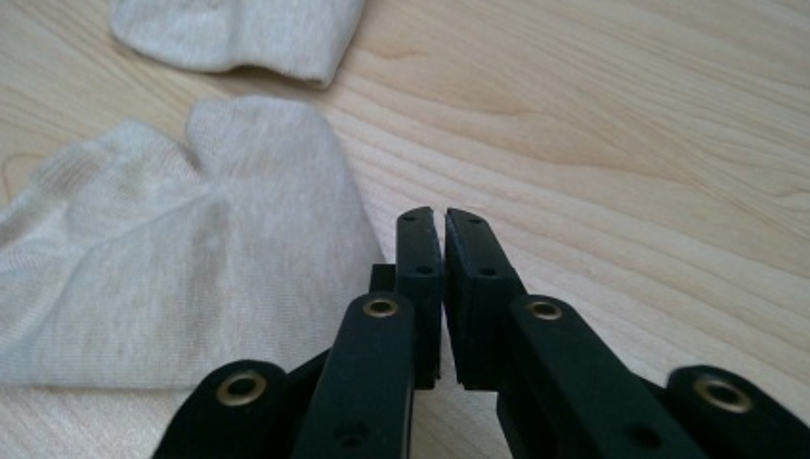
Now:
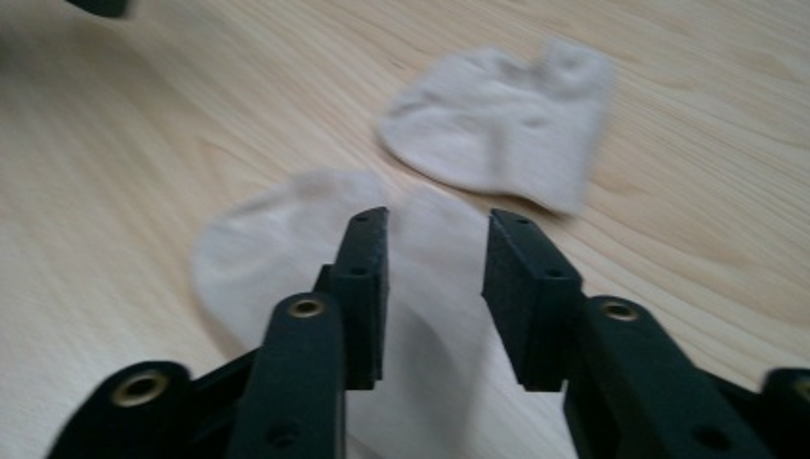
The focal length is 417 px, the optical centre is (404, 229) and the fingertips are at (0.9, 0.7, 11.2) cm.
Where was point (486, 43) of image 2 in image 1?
out of view
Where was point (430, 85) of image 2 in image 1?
out of view
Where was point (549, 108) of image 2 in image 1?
out of view
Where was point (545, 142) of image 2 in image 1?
[288, 5]
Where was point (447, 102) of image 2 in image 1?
out of view
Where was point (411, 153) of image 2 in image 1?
[146, 41]
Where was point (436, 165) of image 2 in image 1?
[174, 50]
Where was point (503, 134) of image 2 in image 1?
[242, 3]
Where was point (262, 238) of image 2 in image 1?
out of view
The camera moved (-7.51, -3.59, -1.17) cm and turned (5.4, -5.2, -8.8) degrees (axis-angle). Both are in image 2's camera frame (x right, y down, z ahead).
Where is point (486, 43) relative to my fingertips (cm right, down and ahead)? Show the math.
Match in image 1: out of view, so can't triangulate
Depth ≈ 24.5 cm
Right of the camera = (x − centre x) × depth ÷ focal length = (486 − 404) × 24.5 ÷ 417 = 4.8 cm
Down from the camera = (y − centre y) × depth ÷ focal length = (43 − 229) × 24.5 ÷ 417 = -10.9 cm
From the fingertips = (right, down, depth) − fingertips = (4.8, -10.9, 24.5) − (0.9, 0.7, 11.2) = (3.9, -11.6, 13.3) cm
Between the fingers? no
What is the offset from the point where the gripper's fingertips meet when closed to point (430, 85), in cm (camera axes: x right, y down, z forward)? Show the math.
Match in image 1: out of view, so can't triangulate
Depth ≈ 18.6 cm
Right of the camera = (x − centre x) × depth ÷ focal length = (430 − 404) × 18.6 ÷ 417 = 1.2 cm
Down from the camera = (y − centre y) × depth ÷ focal length = (85 − 229) × 18.6 ÷ 417 = -6.4 cm
From the fingertips = (right, down, depth) − fingertips = (1.2, -6.4, 18.6) − (0.9, 0.7, 11.2) = (0.3, -7.1, 7.4) cm
Between the fingers? no
